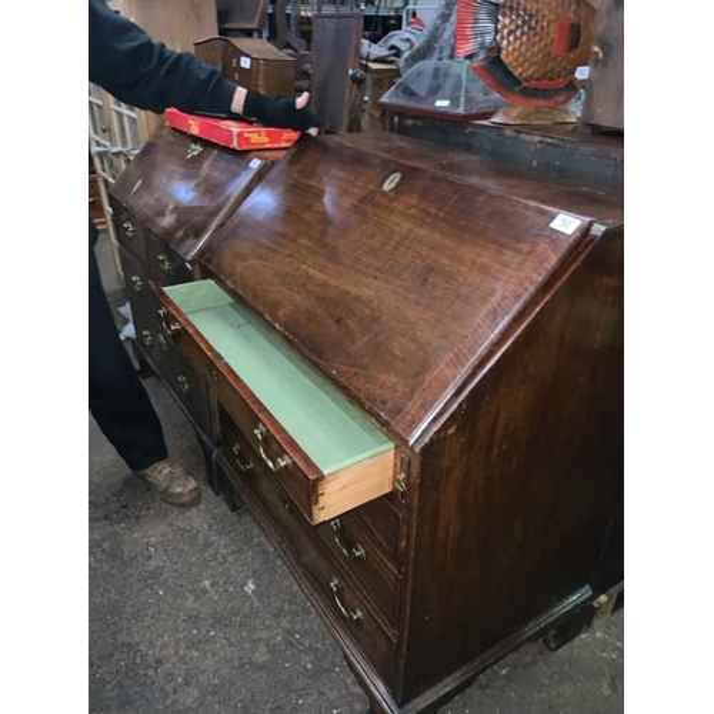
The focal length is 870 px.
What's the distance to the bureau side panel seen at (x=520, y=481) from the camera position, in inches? 67.1 in
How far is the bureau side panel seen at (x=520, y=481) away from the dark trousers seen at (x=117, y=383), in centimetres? 115.7 cm
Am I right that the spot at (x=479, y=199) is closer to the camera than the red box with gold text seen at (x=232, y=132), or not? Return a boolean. true
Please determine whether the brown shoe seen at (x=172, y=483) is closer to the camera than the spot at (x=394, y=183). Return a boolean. false
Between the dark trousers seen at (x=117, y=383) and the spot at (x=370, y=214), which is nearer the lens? the spot at (x=370, y=214)
